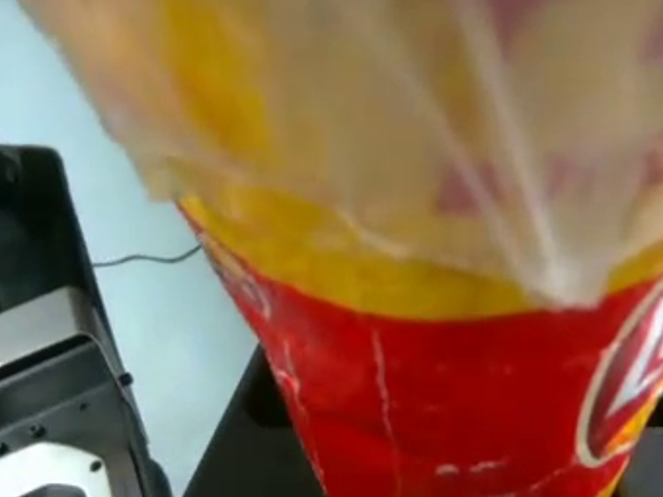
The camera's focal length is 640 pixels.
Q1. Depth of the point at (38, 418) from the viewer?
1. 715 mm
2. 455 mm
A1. 2

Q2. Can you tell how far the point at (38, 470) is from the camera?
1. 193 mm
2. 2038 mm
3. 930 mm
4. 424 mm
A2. 4

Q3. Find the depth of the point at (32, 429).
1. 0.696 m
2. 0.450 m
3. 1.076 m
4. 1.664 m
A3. 2

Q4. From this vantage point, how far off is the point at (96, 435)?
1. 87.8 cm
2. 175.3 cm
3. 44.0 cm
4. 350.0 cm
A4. 3

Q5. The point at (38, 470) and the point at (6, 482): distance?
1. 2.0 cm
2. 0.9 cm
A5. 1

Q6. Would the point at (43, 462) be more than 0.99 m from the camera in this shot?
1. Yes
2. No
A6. 2

